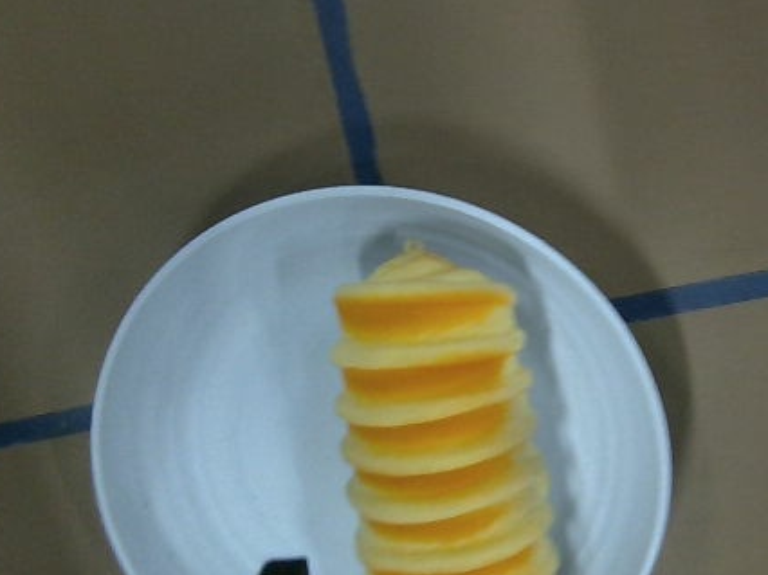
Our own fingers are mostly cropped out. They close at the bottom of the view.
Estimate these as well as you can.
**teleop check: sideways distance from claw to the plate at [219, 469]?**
left 11.6 centimetres

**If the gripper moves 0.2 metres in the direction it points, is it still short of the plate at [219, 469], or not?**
no

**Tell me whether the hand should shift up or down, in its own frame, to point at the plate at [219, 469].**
down

